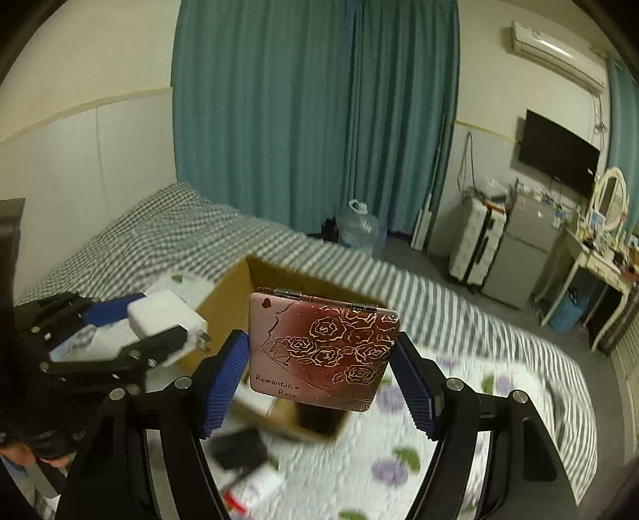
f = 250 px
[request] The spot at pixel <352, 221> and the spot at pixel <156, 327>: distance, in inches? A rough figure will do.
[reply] 61
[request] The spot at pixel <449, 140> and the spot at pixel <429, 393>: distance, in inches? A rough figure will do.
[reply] 81
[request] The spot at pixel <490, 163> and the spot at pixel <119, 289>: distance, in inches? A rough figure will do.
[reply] 86
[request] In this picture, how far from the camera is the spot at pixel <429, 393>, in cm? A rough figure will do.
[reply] 7
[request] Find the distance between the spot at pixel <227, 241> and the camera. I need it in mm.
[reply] 566
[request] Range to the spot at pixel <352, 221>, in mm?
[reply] 1606
